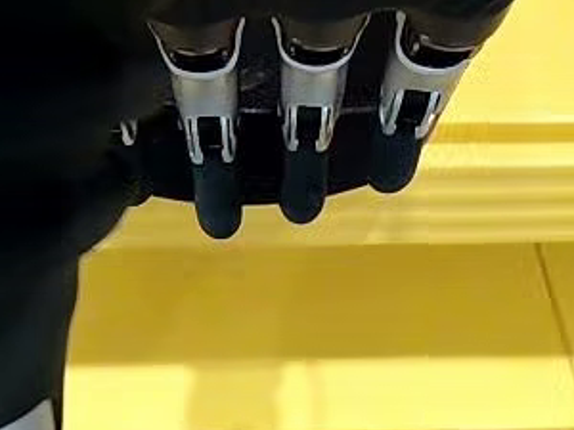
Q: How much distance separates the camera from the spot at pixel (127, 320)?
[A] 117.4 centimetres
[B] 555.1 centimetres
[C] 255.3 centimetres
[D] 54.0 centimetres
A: D
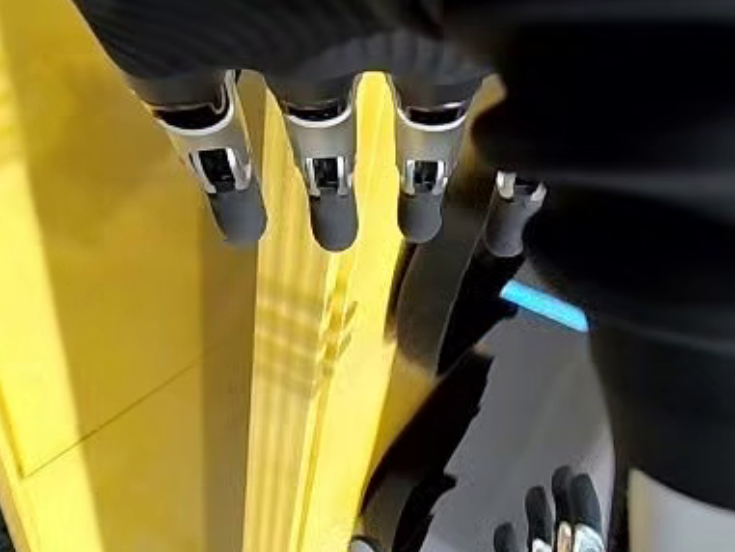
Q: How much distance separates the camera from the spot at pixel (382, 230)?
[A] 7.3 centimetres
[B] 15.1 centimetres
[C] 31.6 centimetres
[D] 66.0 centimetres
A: C
